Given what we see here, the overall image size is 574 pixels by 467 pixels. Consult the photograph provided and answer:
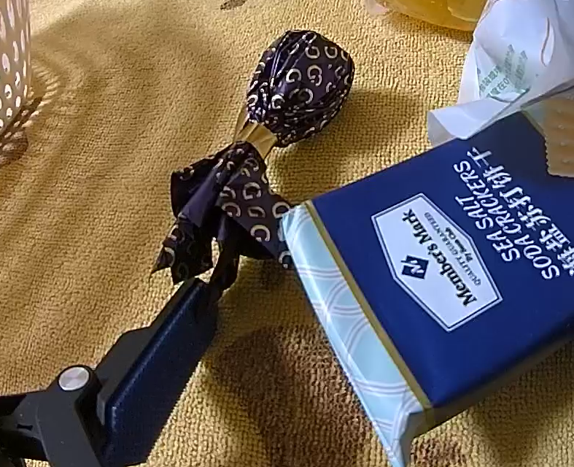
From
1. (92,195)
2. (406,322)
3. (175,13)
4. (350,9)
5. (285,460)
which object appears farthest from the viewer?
(175,13)

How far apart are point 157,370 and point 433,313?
57mm

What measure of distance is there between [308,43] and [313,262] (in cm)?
7.5

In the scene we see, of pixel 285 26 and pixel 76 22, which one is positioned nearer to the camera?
pixel 285 26

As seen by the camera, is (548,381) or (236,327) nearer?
(548,381)

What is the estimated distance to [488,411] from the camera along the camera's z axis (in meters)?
0.095

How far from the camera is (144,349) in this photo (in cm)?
8.8

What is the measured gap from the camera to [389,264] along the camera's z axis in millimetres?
86

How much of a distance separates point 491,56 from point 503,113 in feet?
0.071

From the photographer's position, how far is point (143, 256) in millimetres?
135

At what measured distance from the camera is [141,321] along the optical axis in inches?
4.91

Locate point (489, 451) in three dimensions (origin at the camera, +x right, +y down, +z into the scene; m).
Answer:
(0.044, 0.054, 0.090)

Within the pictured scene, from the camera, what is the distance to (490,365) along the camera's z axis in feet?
0.235

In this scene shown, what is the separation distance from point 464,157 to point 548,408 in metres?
0.066

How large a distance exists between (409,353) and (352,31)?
13.7cm

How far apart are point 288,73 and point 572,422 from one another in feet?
0.403

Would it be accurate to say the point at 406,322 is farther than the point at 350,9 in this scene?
No

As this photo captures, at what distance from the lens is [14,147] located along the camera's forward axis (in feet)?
0.548

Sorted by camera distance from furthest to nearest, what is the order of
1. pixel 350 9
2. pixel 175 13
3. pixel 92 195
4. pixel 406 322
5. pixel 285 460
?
pixel 175 13 > pixel 350 9 > pixel 92 195 > pixel 285 460 > pixel 406 322

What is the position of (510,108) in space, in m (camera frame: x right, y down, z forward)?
(0.057, -0.032, 0.102)

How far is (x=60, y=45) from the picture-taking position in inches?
7.93

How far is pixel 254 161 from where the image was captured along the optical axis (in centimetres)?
11.4

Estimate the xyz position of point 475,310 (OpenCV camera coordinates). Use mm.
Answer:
(34, 15, 78)
